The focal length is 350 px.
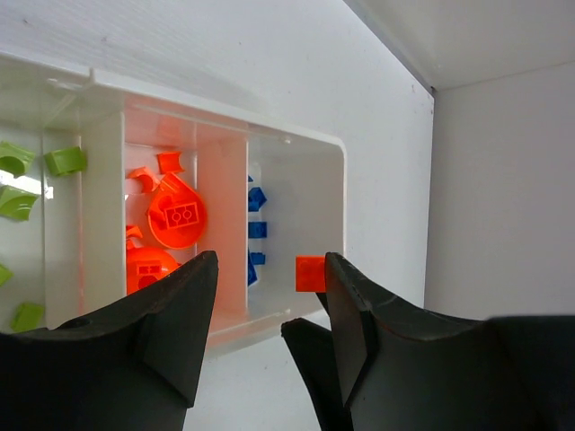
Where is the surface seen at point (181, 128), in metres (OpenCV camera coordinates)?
(-0.067, -0.058, 0.219)

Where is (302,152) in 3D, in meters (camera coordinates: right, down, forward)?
(0.011, -0.058, 0.298)

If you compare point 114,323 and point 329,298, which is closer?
point 114,323

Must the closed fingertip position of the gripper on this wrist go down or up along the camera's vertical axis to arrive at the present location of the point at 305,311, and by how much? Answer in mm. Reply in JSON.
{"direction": "down", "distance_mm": 53}

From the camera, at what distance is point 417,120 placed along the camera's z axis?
2.136ft

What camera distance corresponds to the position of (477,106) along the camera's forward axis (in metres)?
0.705

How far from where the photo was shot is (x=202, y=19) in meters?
0.299

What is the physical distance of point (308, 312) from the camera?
0.265m

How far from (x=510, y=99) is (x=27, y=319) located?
795mm

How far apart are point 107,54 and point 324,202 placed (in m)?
0.196

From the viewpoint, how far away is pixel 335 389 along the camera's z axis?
0.482ft

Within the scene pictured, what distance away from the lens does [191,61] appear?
0.291 meters

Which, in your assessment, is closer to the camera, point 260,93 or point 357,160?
point 260,93

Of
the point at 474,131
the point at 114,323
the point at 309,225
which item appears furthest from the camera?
the point at 474,131

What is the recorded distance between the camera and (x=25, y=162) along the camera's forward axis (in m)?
0.193

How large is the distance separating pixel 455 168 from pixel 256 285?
0.558 m

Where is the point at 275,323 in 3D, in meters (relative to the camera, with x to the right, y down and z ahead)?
(-0.010, 0.070, 0.240)

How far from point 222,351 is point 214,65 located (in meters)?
0.239

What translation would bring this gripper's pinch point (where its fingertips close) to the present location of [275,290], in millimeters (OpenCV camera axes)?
(-7, 50, 182)

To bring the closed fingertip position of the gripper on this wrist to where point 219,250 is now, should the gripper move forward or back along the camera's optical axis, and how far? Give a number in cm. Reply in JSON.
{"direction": "forward", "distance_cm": 11.7}

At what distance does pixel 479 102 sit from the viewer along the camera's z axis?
0.703m

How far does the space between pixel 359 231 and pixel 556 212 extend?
37.5 centimetres

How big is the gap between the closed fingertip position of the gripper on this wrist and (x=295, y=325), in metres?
0.030

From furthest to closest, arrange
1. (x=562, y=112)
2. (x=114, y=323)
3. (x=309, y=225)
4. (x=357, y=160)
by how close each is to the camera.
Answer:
(x=562, y=112) → (x=357, y=160) → (x=309, y=225) → (x=114, y=323)

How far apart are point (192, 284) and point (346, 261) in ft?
0.182

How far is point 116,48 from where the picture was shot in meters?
0.245

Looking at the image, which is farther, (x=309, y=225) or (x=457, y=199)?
(x=457, y=199)
